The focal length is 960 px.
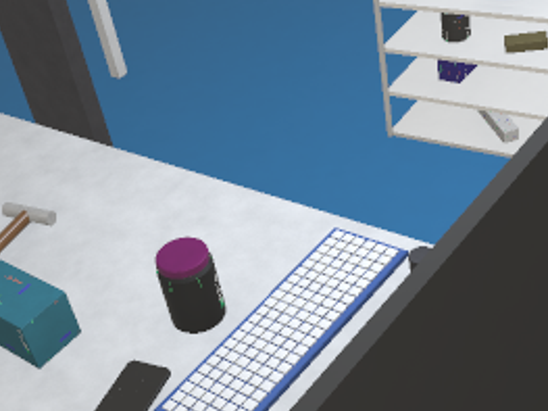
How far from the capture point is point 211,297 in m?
1.372

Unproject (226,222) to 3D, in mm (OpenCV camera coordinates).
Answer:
(-81, 28, 1607)

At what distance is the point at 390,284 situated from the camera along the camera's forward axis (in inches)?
55.97

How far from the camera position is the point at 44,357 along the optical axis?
4.582ft

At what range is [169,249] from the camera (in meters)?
1.371

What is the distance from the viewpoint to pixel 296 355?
131.3 cm

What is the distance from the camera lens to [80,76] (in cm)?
274.6

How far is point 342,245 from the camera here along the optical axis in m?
1.484

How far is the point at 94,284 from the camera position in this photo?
1.533 m

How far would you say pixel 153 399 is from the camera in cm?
130.4
